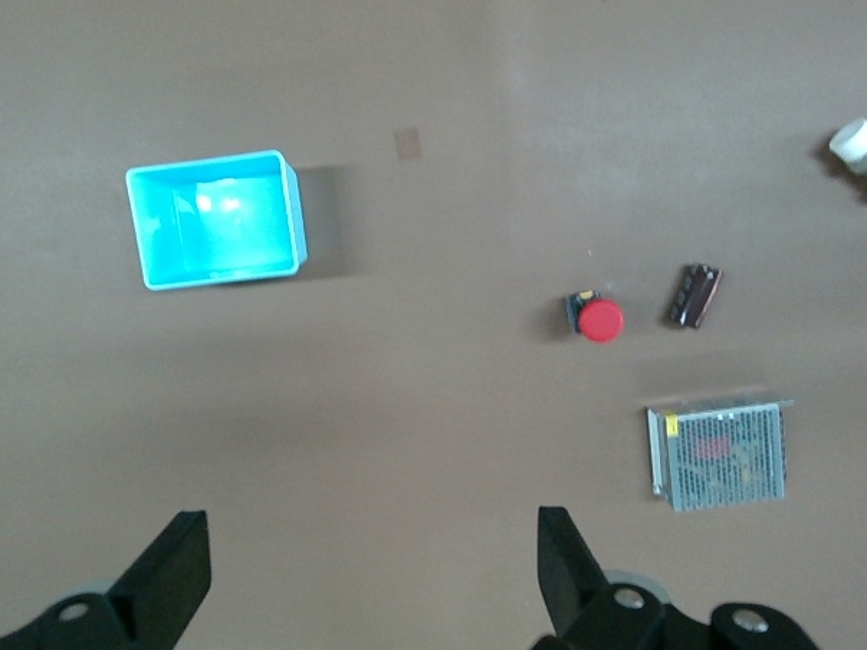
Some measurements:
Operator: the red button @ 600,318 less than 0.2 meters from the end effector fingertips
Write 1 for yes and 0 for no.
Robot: 0
